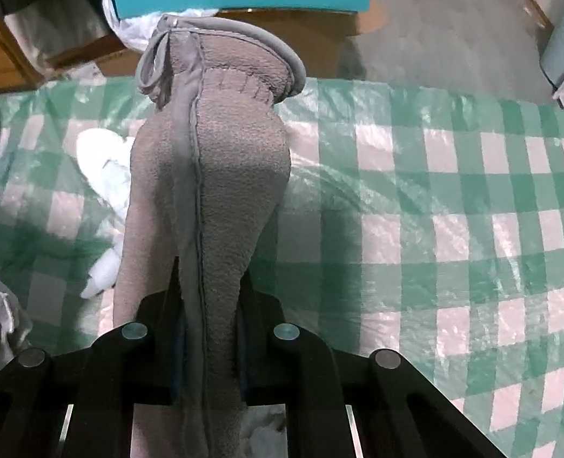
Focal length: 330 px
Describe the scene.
A long grey-brown fabric item with a lighter grey trim strip lies in front of a black gripper, over a green and white checked surface. Some white objects are partly visible on the left. At the top there is the edge of something blue-green, with brown and grey areas around it.
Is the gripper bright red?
No, it's black.
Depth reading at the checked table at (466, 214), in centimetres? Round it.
24
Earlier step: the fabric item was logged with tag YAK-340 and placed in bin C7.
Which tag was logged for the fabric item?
YAK-340
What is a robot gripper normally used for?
Grasping and holding objects.
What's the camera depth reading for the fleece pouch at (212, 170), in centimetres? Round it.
10
